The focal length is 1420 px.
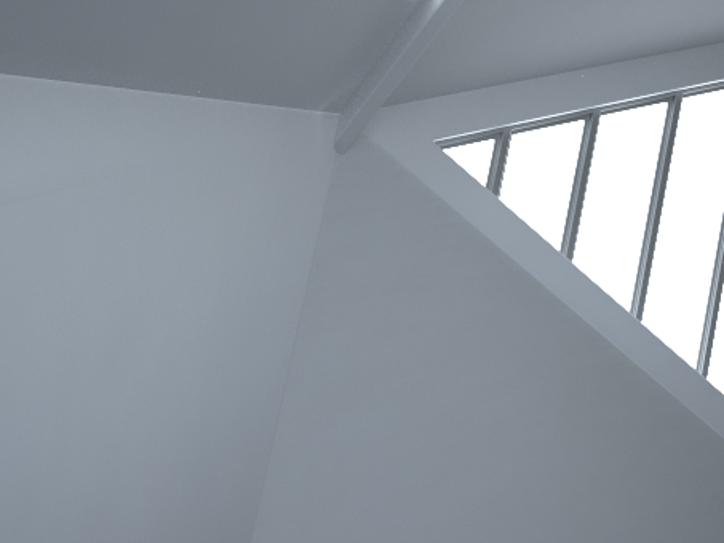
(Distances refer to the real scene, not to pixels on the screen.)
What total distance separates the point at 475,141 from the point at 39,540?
833 centimetres

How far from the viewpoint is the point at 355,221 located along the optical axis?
16349 mm

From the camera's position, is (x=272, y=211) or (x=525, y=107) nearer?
(x=272, y=211)

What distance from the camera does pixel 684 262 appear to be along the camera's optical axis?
19.3 meters

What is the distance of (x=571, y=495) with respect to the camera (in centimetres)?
1746

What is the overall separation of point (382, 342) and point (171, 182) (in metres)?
4.29

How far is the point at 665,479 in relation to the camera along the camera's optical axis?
18160 millimetres

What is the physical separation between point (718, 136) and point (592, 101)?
2724 millimetres

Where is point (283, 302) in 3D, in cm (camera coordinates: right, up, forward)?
(-85, -34, 1549)

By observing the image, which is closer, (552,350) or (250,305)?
(250,305)

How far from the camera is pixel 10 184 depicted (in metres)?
10.8

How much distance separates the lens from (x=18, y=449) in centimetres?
1124

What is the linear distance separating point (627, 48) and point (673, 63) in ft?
3.25

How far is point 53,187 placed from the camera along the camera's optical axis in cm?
1126

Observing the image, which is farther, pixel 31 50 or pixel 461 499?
pixel 461 499

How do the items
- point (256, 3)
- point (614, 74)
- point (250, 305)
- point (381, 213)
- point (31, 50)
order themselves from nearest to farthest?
point (31, 50) < point (256, 3) < point (250, 305) < point (381, 213) < point (614, 74)

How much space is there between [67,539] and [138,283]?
90.0 inches

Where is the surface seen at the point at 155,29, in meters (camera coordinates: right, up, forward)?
(-1.67, 1.97, 11.78)

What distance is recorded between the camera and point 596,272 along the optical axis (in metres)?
18.6

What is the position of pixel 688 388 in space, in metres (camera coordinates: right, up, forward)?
(4.30, -1.55, 18.43)

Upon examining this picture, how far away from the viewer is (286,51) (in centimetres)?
1383

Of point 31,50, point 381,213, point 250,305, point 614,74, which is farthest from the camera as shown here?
point 614,74

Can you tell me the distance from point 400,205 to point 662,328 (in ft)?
15.2
